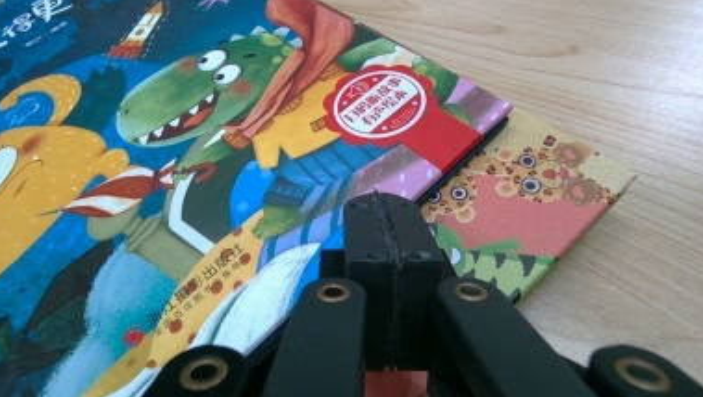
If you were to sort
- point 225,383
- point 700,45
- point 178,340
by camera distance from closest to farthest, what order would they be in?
point 225,383
point 178,340
point 700,45

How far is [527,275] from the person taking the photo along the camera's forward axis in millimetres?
104

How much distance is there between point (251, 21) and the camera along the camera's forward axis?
6.83 inches

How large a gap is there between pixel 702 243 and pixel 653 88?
0.214 ft

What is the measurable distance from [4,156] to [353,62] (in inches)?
5.44

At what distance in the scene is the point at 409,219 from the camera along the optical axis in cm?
8.6

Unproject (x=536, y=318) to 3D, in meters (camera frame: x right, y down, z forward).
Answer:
(0.053, 0.035, 0.116)

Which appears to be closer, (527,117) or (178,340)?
(178,340)

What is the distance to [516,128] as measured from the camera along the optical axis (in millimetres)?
130

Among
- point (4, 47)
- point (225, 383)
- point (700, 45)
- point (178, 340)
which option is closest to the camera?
point (225, 383)

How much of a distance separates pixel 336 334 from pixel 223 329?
1.87 inches

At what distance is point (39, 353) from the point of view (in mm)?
105

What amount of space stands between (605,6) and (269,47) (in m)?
0.150

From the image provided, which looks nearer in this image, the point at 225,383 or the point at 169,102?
the point at 225,383

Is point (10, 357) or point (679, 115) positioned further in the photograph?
point (679, 115)

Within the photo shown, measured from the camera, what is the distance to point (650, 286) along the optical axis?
0.379ft

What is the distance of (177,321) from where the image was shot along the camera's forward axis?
0.104m

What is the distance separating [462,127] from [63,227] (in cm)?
13.1

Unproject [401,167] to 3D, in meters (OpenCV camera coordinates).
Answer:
(0.015, -0.009, 0.120)

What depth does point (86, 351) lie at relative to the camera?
0.103 metres

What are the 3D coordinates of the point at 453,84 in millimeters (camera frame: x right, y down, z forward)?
(34, -38, 135)

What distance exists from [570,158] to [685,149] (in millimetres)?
51

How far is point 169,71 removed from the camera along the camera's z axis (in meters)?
0.164
